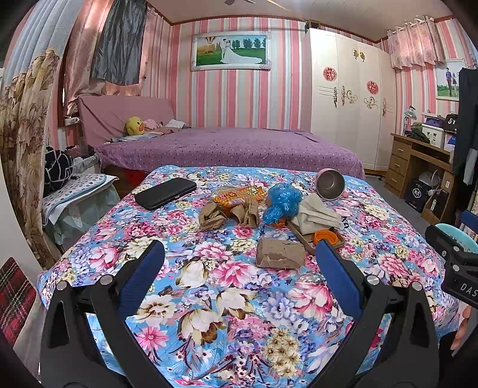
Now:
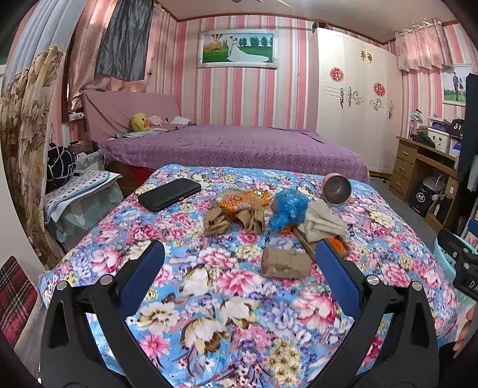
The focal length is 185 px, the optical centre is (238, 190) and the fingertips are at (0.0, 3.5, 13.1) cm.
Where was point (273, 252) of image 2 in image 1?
[267, 242]
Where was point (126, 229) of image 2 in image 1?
[123, 226]
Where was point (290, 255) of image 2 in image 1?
[284, 244]
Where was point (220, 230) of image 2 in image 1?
[215, 225]
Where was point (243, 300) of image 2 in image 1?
[239, 291]
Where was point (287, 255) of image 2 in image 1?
[281, 244]
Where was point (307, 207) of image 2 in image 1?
[301, 200]
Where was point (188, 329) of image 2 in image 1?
[185, 320]
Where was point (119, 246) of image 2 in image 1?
[117, 242]
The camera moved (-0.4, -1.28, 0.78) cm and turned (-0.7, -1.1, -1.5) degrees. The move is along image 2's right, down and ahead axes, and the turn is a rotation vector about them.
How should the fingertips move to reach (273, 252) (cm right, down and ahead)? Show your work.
In image 1: (267, 242)
Lens distortion: too large to triangulate
Depth ≈ 20.9 cm
Right of the camera ≈ 4.1 cm
Down from the camera ≈ 7.4 cm
Offset = (right, down, depth) - fingertips = (4.1, 7.4, 20.9) - (0.0, 3.5, 13.1) = (4.1, 3.9, 7.8) cm
Between the fingers? no
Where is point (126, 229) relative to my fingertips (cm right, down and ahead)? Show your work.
In image 1: (123, 226)
Lens distortion: too large to triangulate
Depth ≈ 28.8 cm
Right of the camera ≈ -20.5 cm
Down from the camera ≈ 7.2 cm
Offset = (right, down, depth) - fingertips = (-20.5, 7.2, 28.8) - (0.0, 3.5, 13.1) = (-20.5, 3.7, 15.7) cm
Between the fingers? no
